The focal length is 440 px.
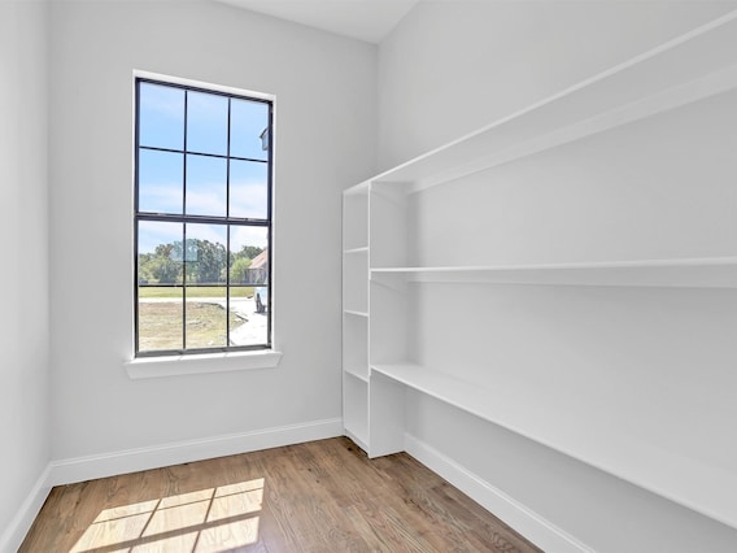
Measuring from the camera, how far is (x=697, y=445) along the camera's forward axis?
1.32 m

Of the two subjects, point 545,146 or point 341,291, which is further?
point 341,291

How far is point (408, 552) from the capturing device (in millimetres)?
1880

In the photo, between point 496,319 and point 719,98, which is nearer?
point 719,98

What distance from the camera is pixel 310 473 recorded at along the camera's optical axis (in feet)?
8.66

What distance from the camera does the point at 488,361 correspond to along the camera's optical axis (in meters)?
2.19

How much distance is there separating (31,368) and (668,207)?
2.79 metres

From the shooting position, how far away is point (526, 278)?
1.93m

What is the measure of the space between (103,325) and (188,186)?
3.26 feet

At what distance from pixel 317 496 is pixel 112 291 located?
5.46ft

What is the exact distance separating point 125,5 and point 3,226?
1.62 meters

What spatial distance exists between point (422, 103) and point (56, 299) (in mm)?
2430

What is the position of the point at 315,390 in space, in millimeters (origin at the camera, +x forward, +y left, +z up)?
(3188, 375, -813)

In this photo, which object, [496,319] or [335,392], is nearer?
[496,319]

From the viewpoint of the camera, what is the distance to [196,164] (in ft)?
9.61

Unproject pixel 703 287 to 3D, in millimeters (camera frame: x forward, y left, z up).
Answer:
(1305, -1003, -33)

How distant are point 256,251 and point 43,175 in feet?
4.06

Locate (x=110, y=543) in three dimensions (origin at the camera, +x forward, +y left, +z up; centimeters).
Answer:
(198, 114, -118)

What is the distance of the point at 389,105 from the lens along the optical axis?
3181 mm

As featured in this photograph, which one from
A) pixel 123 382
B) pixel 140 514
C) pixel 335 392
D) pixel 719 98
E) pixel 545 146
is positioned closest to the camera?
pixel 719 98

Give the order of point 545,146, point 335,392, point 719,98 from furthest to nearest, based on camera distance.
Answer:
point 335,392
point 545,146
point 719,98

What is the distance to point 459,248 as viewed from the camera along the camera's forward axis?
2.39 m

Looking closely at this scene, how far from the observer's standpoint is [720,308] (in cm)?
127
